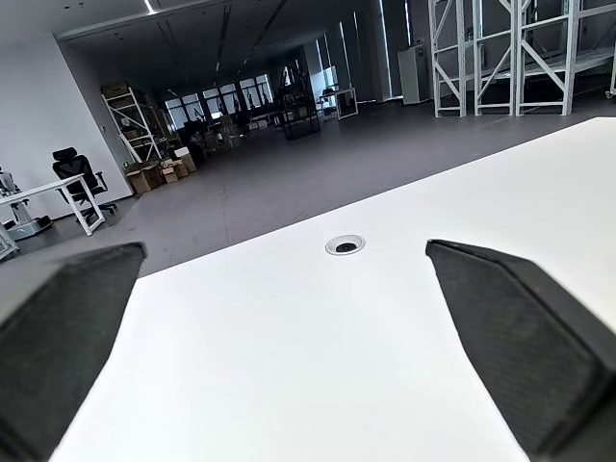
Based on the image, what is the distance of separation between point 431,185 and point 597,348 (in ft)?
2.124

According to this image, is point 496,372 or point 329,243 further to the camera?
point 329,243

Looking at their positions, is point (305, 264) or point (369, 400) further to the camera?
point (305, 264)

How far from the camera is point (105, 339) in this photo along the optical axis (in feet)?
0.264

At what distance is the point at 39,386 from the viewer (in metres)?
0.060

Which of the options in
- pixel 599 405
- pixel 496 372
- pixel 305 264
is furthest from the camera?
pixel 305 264

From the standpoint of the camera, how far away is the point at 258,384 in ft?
0.964

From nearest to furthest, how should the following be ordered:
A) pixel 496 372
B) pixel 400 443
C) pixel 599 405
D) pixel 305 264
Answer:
pixel 599 405
pixel 496 372
pixel 400 443
pixel 305 264

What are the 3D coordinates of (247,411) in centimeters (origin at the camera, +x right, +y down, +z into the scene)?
(-5.4, 15.4, 26.9)

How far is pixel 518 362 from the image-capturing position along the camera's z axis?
0.063m

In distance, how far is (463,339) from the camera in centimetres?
8.4

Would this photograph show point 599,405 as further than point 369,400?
No

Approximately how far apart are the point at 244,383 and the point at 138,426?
0.107m

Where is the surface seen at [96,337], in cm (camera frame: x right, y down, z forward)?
(-5.5, 2.4, 7.6)

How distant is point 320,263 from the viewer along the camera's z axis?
47.1 cm

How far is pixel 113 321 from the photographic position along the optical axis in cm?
8.4

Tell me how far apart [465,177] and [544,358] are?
664 mm

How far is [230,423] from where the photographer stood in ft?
0.863

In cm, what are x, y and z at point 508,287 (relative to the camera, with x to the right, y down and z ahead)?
(4.4, 0.9, 6.4)

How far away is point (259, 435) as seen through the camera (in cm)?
24.6

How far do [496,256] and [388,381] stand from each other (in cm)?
22.4

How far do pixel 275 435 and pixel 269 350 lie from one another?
9.9cm

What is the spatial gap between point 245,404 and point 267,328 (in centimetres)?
10.4
